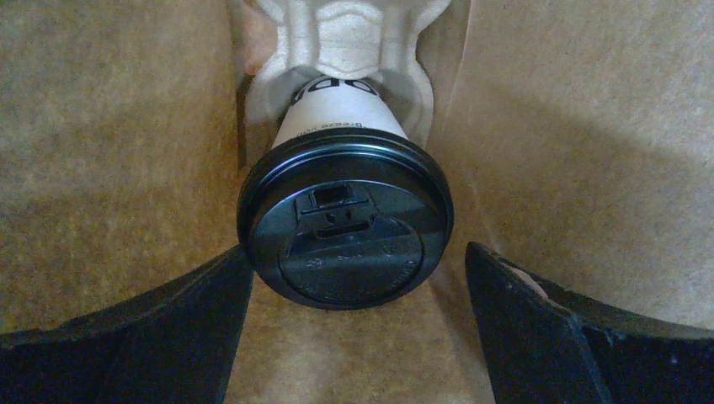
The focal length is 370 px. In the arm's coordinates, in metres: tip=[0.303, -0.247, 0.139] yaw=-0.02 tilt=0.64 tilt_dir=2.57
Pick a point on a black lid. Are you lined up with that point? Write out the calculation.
Black lid: at (345, 208)
Spot straight below the gripper: (357, 248)
Gap right in the picture ≈ 0.000 m
Gap up in the picture ≈ 0.025 m
Picture right, in the arm's axes = (cos(yaw), sin(yaw)) = (cos(-0.02), sin(-0.02)) = (1.000, -0.020)
Picture up, in the arm's axes = (-sin(yaw), cos(yaw)) = (0.020, 1.000)
Move = gap right × picture right + gap up × picture up = 0.000 × (1.000, -0.020) + 0.025 × (0.020, 1.000) = (0.001, 0.025) m
Target = tip + move = (0.303, -0.247) + (0.001, 0.025) = (0.304, -0.222) m
Length of the move = √(0.001² + 0.025²) = 0.025 m
Lined up (within 0.02 m)? 0.025 ≥ 0.02, so no
